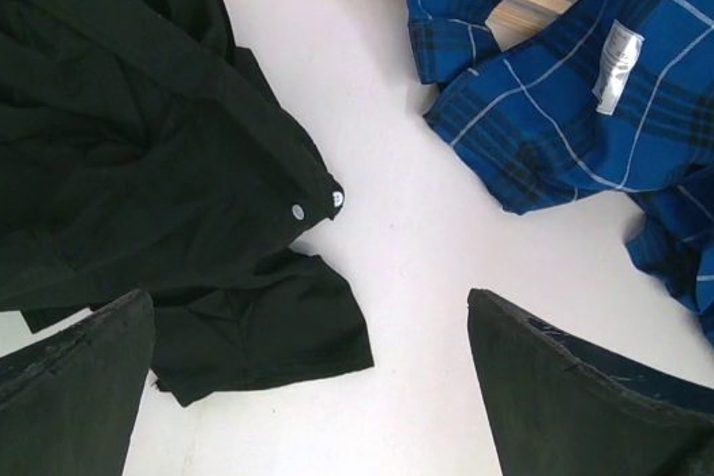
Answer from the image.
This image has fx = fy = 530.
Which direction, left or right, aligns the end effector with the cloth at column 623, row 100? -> right
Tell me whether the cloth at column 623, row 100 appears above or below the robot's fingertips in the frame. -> Above.
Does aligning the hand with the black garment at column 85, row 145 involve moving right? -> No.
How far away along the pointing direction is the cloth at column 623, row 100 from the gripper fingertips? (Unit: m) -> 0.238
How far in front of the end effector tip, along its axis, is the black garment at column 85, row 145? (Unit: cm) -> 17.1
